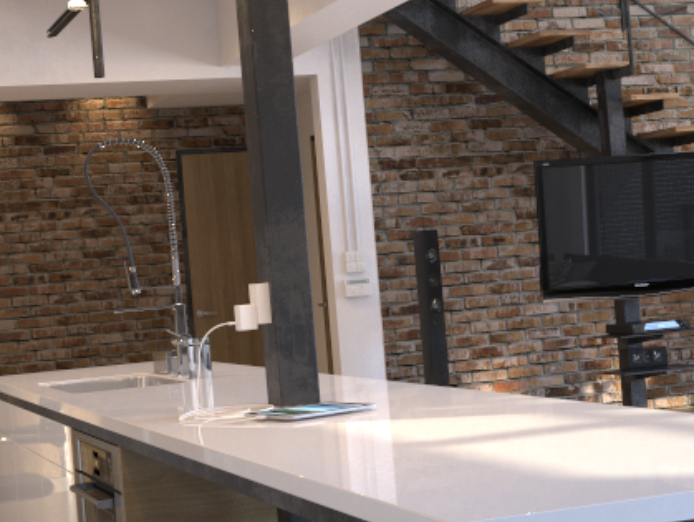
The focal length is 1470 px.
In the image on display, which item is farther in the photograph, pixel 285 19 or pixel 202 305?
pixel 202 305

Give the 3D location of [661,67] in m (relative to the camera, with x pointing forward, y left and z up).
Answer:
(9.34, -1.96, 1.21)

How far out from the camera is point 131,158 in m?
9.87

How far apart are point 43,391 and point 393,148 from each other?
434 cm

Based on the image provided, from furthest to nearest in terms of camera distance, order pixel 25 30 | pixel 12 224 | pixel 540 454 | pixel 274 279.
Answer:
pixel 12 224, pixel 25 30, pixel 274 279, pixel 540 454

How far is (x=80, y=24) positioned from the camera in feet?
26.3

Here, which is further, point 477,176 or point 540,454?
point 477,176

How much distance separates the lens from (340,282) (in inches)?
335

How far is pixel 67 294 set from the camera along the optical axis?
968 centimetres

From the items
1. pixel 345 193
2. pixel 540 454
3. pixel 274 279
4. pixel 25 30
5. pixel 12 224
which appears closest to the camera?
pixel 540 454

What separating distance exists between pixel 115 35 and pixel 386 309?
222cm

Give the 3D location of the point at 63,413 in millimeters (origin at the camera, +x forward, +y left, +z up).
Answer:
(4134, 806, -434)

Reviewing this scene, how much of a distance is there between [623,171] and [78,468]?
4764 millimetres

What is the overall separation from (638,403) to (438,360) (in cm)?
112

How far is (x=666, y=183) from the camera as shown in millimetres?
8197

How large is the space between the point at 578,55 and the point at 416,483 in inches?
288

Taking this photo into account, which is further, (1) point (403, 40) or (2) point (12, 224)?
(2) point (12, 224)

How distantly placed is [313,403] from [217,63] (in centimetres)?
506

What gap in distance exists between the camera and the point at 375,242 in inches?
339

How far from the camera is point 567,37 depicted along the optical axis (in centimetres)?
816

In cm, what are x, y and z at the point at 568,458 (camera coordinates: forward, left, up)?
(224, -33, -30)

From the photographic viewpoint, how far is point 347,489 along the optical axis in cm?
208

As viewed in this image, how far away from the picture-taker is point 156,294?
9905mm
